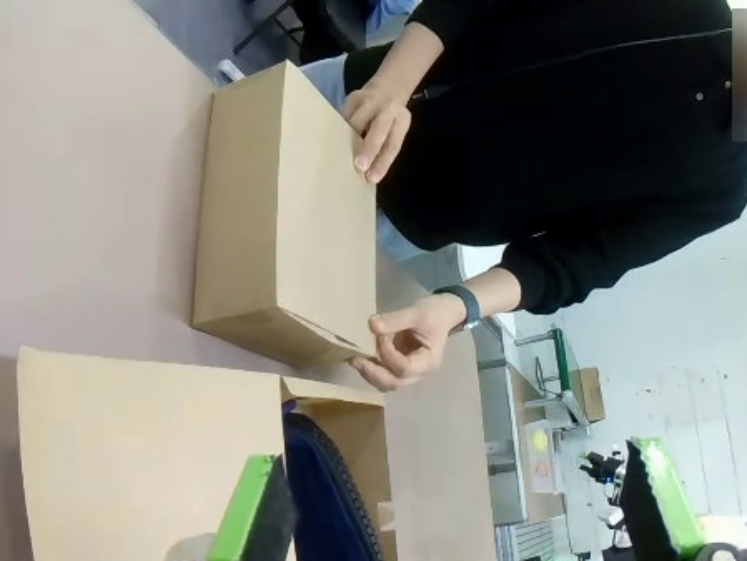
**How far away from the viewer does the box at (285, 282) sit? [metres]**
0.443

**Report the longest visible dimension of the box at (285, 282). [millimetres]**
270

